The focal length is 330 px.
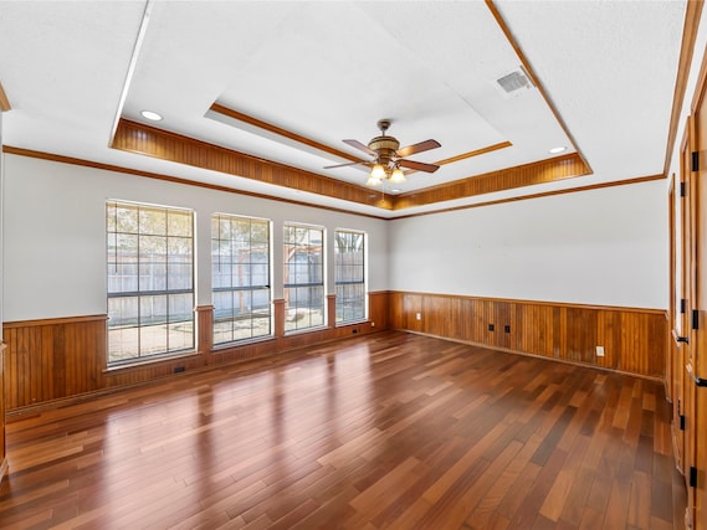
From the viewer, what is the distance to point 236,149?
146 inches

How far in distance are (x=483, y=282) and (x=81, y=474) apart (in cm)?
539

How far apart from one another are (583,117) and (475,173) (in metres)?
2.19

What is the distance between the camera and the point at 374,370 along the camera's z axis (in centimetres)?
428

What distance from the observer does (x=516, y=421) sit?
2.93m

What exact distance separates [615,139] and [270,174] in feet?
11.7

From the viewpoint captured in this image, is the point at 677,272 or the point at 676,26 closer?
the point at 676,26

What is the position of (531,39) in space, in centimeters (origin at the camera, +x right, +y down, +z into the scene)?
(89, -113, 168)

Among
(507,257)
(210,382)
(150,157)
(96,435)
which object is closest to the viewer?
(96,435)

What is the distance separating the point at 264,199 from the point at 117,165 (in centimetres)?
185

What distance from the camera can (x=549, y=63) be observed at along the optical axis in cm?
188

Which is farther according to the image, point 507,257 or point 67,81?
point 507,257

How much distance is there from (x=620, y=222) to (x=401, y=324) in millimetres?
3902

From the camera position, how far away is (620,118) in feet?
8.32

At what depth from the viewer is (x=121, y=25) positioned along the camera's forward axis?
1.50 m

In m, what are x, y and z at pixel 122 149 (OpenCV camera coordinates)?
(-2.17, -1.08, 3.02)

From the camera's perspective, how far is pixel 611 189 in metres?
4.36

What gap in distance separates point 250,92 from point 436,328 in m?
5.00

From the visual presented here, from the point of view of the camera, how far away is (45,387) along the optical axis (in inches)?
124

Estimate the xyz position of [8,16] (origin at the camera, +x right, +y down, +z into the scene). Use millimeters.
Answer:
(-1552, -1115, 1430)

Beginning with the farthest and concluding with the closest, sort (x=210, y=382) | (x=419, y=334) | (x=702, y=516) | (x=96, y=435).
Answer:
(x=419, y=334), (x=210, y=382), (x=96, y=435), (x=702, y=516)

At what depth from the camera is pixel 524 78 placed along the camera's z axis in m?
2.06

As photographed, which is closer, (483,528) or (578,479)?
(483,528)
